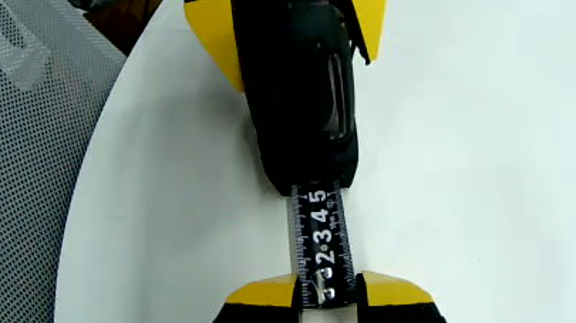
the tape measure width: 0.023m
